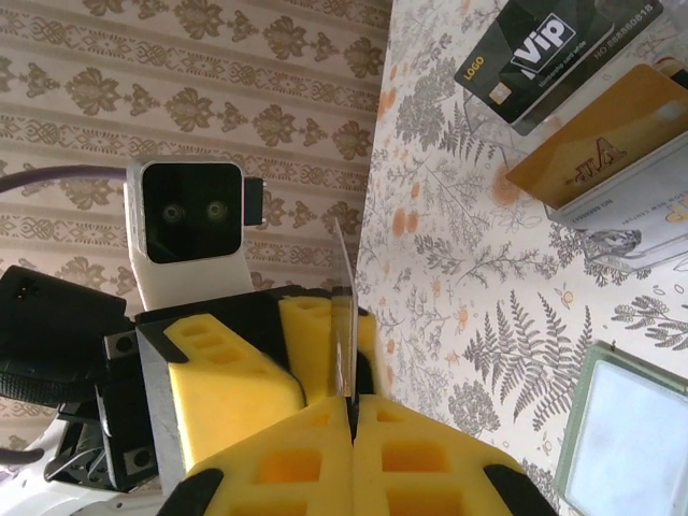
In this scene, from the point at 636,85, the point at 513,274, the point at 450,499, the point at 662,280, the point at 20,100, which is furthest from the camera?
the point at 20,100

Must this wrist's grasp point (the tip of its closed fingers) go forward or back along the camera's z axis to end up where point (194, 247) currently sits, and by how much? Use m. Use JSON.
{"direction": "forward", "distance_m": 0.083}

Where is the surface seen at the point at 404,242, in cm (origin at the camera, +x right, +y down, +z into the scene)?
(7.4, -2.0, 54.1)

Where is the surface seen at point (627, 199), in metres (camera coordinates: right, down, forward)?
(0.137, -0.028, 0.203)

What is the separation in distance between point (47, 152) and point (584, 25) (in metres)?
0.69

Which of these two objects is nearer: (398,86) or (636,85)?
(636,85)

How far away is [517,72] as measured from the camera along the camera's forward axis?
0.22 m

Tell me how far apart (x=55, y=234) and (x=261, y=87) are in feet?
1.28

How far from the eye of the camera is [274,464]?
0.07 meters

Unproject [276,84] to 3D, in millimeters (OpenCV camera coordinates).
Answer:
(-116, -286, 691)

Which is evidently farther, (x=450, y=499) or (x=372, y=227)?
(x=372, y=227)

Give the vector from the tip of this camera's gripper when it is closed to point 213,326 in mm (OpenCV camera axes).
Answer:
(-47, -12, 52)

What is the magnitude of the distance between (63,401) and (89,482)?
0.272 ft

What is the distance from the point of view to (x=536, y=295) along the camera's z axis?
0.31 metres

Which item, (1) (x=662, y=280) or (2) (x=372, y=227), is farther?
(2) (x=372, y=227)

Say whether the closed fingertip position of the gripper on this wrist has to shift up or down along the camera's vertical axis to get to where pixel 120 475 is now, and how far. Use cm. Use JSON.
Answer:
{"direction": "down", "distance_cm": 4.8}

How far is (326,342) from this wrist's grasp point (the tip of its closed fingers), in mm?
51

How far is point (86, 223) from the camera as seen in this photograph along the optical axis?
0.63m

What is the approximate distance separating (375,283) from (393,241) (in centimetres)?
8.1

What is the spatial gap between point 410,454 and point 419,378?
416 mm

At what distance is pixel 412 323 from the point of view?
50.0cm

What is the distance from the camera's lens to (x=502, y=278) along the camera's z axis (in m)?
0.35

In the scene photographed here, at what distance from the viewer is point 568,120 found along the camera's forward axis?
213 mm

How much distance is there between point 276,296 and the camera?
0.18m

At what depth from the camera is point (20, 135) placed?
0.60 metres

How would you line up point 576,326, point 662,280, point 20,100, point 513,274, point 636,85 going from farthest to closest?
point 20,100, point 513,274, point 576,326, point 662,280, point 636,85

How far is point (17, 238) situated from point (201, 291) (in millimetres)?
601
